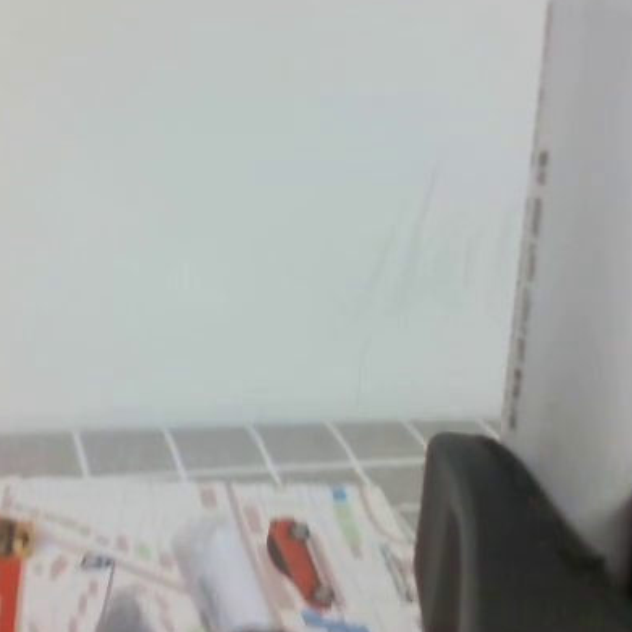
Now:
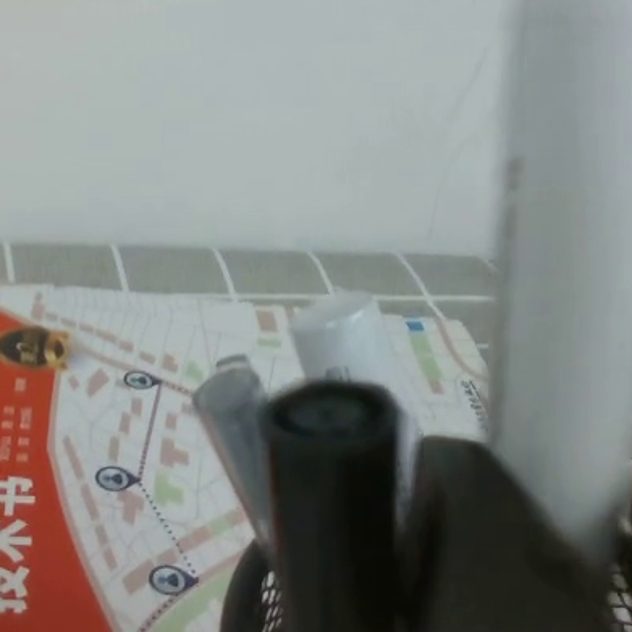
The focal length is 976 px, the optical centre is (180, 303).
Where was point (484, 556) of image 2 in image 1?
on the gripper
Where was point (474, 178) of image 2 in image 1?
[389, 354]
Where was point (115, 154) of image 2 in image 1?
[73, 354]
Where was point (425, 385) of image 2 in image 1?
[347, 551]
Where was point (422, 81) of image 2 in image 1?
[333, 277]
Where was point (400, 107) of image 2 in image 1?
[317, 299]
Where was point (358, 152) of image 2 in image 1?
[284, 339]
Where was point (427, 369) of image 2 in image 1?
[348, 535]
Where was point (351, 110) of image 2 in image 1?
[275, 305]
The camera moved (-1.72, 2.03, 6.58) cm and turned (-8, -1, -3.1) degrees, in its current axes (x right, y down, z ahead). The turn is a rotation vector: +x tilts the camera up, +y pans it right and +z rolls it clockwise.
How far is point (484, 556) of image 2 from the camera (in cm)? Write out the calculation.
Match in image 1: it moves with the camera, so can't triangulate
Estimated depth ≈ 7.6 cm
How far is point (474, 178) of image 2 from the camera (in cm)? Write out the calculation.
Match in image 1: (389, 354)
Lens distortion: small
With the camera's turn undone = (389, 354) rotated by (8, 1, 3.1) degrees = (408, 229)
Shift in x = 408 - 474 = -66 px
Pixels from centre = 408 - 180 = 228 px
Depth = (focal length · move right - pixels from centre · move ahead) / shift = (976 · (-1.72) - 228 · 6.58) / (-66) = (-1678.72 - 1500.24) / (-66) = -3178.96 / (-66) = 48.2 cm
